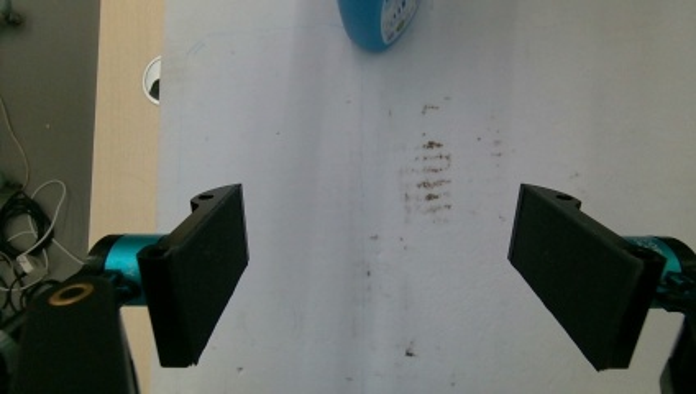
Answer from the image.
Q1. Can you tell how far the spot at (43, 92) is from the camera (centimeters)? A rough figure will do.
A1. about 117 cm

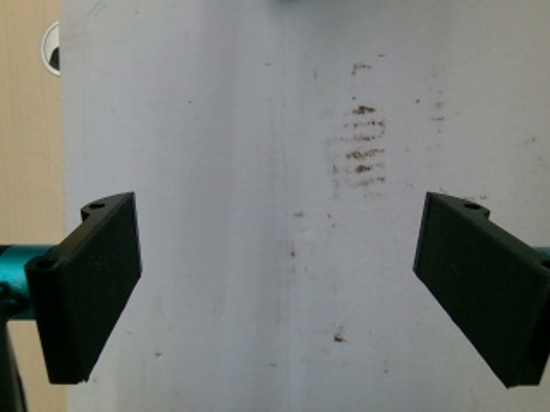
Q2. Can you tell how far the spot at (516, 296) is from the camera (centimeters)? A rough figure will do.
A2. about 8 cm

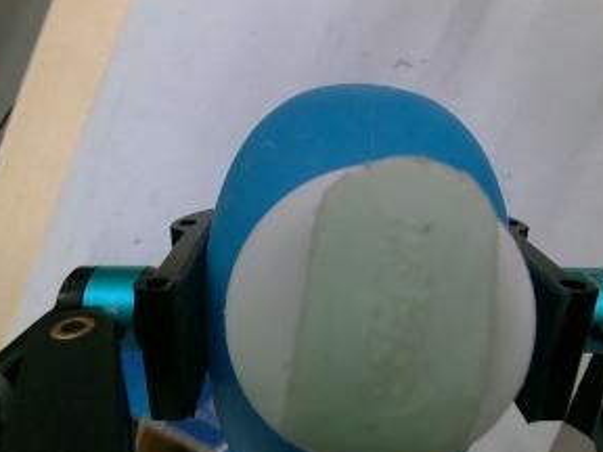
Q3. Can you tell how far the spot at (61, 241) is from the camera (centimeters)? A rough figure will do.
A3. about 44 cm

